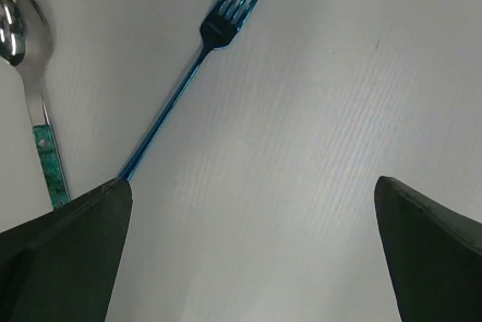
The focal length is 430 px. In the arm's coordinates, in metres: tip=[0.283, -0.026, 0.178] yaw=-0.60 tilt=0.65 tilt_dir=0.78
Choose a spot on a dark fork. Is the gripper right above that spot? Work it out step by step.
Dark fork: pixel (229, 13)
Where the gripper would land: (222, 108)
Offset right in the picture ≈ 0.006 m
Offset up in the picture ≈ 0.065 m
Picture right, in the arm's axes = (cos(yaw), sin(yaw)) = (cos(-0.60), sin(-0.60)) = (0.825, -0.565)
Picture up, in the arm's axes = (-sin(yaw), cos(yaw)) = (0.565, 0.825)
Move = offset right · picture right + offset up · picture up = 0.006 · (0.825, -0.565) + 0.065 · (0.565, 0.825) = (0.042, 0.050) m
Target = tip + move = (0.283, -0.026) + (0.042, 0.050) = (0.325, 0.024) m
Distance to move = √(0.042² + 0.050²) = 0.065 m
Lined up (within 0.02 m)? 0.065 ≥ 0.02, so no
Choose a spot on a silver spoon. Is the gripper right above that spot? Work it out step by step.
Silver spoon: pixel (14, 23)
Where the gripper would land: (222, 108)
Offset right in the picture ≈ -0.127 m
Offset up in the picture ≈ 0.061 m
Picture right, in the arm's axes = (cos(yaw), sin(yaw)) = (cos(-0.60), sin(-0.60)) = (0.825, -0.565)
Picture up, in the arm's axes = (-sin(yaw), cos(yaw)) = (0.565, 0.825)
Move = offset right · picture right + offset up · picture up = -0.127 · (0.825, -0.565) + 0.061 · (0.565, 0.825) = (-0.070, 0.122) m
Target = tip + move = (0.283, -0.026) + (-0.070, 0.122) = (0.213, 0.096) m
Distance to move = √((-0.070)² + 0.122²) = 0.141 m
Lined up (within 0.02 m)? 0.141 ≥ 0.02, so no
